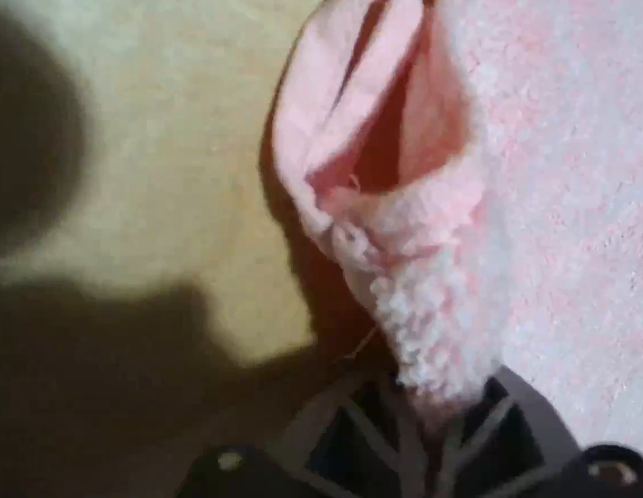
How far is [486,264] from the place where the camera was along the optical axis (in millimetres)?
98

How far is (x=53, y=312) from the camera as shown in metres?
0.074

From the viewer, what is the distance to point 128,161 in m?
0.075

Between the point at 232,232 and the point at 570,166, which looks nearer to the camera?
the point at 232,232

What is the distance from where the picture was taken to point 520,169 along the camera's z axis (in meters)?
0.123

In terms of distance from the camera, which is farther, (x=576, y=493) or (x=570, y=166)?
(x=570, y=166)

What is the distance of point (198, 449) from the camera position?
92 mm

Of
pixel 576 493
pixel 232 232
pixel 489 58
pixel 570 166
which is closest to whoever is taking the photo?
pixel 576 493

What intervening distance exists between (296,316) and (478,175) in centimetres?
4.0

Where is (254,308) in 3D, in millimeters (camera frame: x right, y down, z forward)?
(-11, 10, 92)

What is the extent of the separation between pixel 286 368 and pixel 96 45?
0.194ft

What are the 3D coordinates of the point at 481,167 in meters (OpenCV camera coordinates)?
(0.027, -0.014, 0.091)

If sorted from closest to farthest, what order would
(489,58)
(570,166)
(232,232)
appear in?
(232,232)
(489,58)
(570,166)

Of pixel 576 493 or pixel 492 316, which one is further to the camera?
pixel 492 316

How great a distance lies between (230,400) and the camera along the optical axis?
9.4 centimetres

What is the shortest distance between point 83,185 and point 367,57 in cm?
4.8

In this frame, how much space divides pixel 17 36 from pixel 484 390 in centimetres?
9.2

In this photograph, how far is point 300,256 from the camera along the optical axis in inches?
3.77

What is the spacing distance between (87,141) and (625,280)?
0.555ft

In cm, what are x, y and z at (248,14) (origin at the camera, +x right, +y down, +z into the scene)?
(-1.1, -3.4, 7.9)

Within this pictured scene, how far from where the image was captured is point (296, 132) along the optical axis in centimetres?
8.6

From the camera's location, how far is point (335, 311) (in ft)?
0.339
